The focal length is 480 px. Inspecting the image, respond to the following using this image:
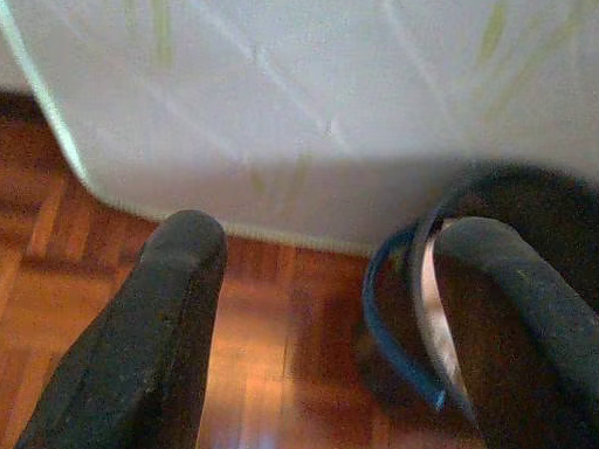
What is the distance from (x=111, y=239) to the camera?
662mm

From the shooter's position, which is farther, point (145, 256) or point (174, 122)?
point (174, 122)

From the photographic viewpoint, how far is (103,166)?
55.7 centimetres

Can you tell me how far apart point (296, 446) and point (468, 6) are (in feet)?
1.747

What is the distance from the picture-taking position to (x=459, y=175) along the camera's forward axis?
51.0 centimetres

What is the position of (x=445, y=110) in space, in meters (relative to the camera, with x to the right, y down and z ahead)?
(0.129, -0.101, 0.419)

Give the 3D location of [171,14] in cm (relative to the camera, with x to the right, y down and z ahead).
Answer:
(-9.4, -15.4, 34.5)

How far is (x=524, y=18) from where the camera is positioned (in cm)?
32.5

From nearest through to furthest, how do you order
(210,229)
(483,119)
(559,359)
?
(559,359) → (210,229) → (483,119)

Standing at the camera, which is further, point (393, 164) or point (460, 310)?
point (393, 164)

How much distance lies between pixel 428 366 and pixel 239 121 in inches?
10.94

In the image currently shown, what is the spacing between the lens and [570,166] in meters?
0.484

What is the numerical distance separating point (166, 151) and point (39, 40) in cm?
16.6

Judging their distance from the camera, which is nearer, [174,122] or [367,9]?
[367,9]

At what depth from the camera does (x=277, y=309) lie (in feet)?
2.207

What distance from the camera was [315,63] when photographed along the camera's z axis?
14.90 inches

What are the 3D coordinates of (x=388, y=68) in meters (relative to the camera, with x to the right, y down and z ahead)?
(0.071, -0.125, 0.378)

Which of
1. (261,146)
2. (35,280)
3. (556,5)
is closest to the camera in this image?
(556,5)

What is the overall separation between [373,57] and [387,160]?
0.478 ft

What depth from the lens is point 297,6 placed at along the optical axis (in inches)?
13.01

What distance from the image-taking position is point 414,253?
1.392ft

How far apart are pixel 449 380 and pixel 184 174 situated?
14.13 inches

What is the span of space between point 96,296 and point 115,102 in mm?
298
